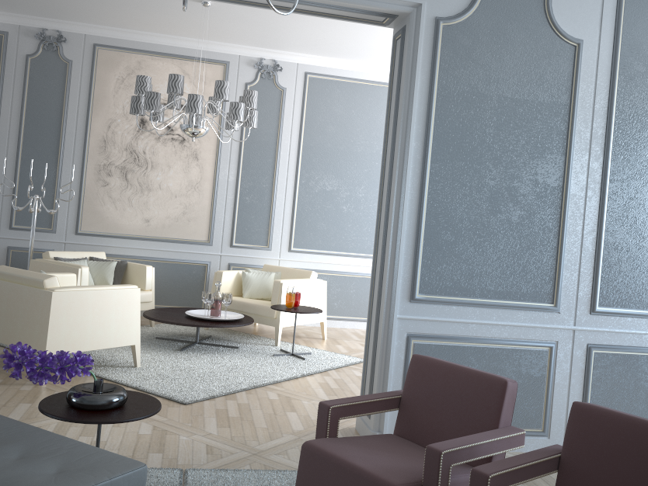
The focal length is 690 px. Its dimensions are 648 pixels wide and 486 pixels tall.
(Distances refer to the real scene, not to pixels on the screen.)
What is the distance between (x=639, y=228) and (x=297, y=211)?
153 inches

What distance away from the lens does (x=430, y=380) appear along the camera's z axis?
260 cm

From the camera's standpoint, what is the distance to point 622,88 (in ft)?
11.9

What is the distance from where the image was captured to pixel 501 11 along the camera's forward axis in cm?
347

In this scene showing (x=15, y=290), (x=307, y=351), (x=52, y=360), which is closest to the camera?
(x=52, y=360)

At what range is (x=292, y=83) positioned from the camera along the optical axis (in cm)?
693

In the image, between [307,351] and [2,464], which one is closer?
[2,464]

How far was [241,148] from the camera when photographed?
22.5 ft

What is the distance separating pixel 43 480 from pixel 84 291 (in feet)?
8.42

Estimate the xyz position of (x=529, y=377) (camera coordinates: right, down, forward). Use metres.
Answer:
(1.07, 0.70, 3.61)

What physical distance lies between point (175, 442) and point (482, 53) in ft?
8.01

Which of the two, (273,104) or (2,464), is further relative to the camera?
(273,104)

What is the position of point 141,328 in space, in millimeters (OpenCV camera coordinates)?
(-1593, 741, 6107)

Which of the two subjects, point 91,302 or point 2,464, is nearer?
point 2,464

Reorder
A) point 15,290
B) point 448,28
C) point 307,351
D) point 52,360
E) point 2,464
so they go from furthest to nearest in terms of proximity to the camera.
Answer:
1. point 307,351
2. point 15,290
3. point 448,28
4. point 52,360
5. point 2,464

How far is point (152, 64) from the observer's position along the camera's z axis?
21.9 feet

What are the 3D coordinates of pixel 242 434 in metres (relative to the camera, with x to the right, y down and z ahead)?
(-0.41, 0.96, 3.52)

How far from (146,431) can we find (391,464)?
164cm

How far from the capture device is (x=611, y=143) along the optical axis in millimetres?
3617

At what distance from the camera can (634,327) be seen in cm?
370

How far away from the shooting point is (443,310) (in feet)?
11.5

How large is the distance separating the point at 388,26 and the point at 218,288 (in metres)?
2.73

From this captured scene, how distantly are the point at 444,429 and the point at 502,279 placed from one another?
125 cm
